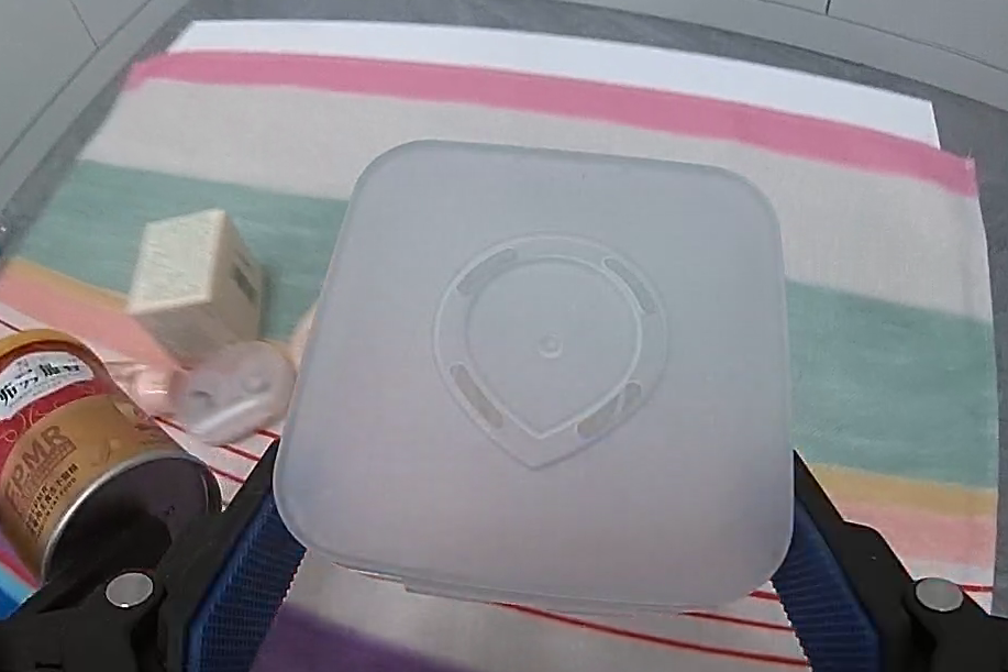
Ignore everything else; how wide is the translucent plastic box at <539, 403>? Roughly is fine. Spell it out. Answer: three inches
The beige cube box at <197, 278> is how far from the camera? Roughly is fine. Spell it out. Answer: ten inches
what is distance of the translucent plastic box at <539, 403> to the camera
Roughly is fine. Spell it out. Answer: four inches
